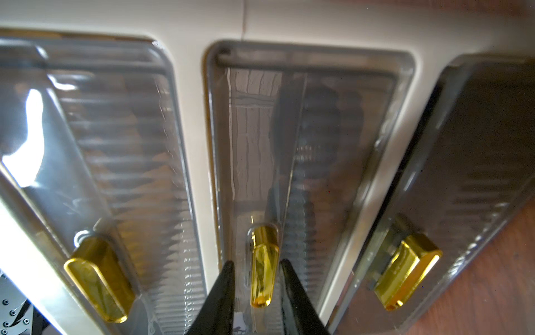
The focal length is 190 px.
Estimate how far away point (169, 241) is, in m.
0.09
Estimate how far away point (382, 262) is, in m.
0.11
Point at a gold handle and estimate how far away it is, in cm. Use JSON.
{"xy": [416, 255], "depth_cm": 9.1}
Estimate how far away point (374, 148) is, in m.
0.07
